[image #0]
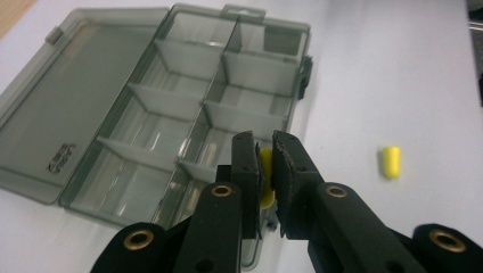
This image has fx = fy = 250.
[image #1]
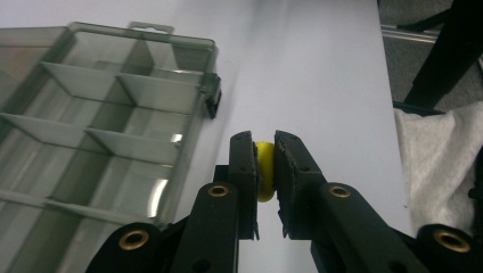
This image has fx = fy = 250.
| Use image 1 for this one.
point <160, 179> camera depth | 19 cm |
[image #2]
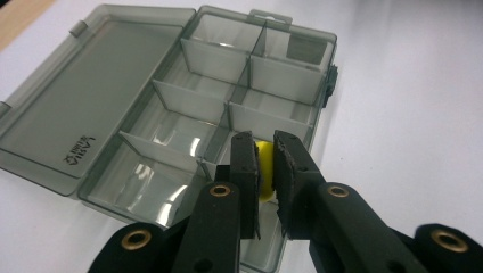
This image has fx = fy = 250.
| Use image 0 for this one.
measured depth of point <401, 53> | 25 cm |
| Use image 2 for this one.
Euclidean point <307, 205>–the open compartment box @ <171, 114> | 18 cm |
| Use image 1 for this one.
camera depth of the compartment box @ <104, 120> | 18 cm |
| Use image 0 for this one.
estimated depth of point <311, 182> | 7 cm |
